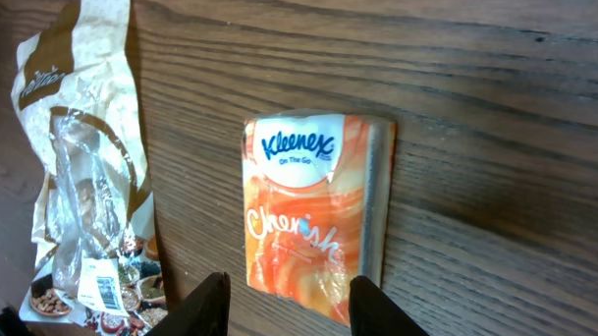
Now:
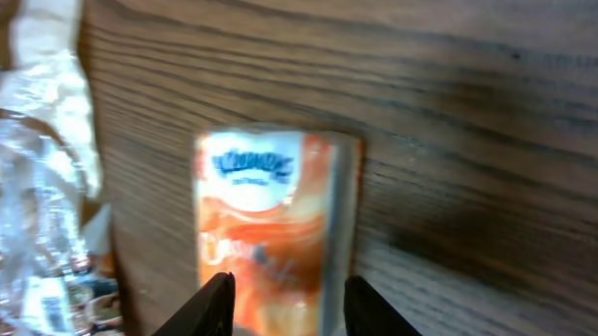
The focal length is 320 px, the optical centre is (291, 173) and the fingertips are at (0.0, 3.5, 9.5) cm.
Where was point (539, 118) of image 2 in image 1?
[563, 96]
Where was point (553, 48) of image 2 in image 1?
[575, 32]
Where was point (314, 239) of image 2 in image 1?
[354, 210]
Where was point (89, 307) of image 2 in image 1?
[138, 286]
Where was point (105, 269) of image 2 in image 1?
[151, 252]
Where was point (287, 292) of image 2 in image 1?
[328, 260]
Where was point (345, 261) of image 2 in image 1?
[379, 234]
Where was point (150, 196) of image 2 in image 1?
[193, 184]
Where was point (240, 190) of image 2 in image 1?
[286, 168]
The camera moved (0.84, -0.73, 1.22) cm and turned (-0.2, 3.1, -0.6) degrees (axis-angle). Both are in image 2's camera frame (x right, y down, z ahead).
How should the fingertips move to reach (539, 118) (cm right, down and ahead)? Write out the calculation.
In image 1: (563, 96)
Lens distortion: small
Without the rotation = (563, 96) rotated by (0.2, -3.1, 0.6) degrees = (535, 101)
Parallax in y = 101 - 118 = -17 px
Pixels from centre = 101 - 173 = -72 px
Depth = (focal length · move down - pixels from centre · move ahead) / parallax = (320 · (-0.73) - (-72) · 1.22) / (-17) = (-233.6 - (-87.84)) / (-17) = -145.76 / (-17) = 8.6 cm
Right of the camera = (x - centre x) · depth / focal length = (539 - 291) · 8.6 / 320 = 6.7 cm
Down from the camera = (y - centre y) · depth / focal length = (118 - 173) · 8.6 / 320 = -1.5 cm
Offset = (right, down, depth) - fingertips = (6.7, -1.5, 8.6) - (0.0, 3.5, 9.5) = (6.7, -5.0, -0.9) cm
Between the fingers? no
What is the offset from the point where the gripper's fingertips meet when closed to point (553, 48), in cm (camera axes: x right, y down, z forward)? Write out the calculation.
In image 1: (575, 32)
Lens distortion: small
Without the rotation = (575, 32) rotated by (0.2, -3.1, 0.6) degrees = (547, 40)
Parallax in y = 40 - 48 = -8 px, too small to triangulate
Depth ≈ 8.1 cm
Right of the camera = (x - centre x) · depth / focal length = (553 - 291) · 8.1 / 320 = 6.6 cm
Down from the camera = (y - centre y) · depth / focal length = (48 - 173) · 8.1 / 320 = -3.2 cm
Offset = (right, down, depth) - fingertips = (6.6, -3.2, 8.1) - (0.0, 3.5, 9.5) = (6.6, -6.7, -1.4) cm
Between the fingers? no
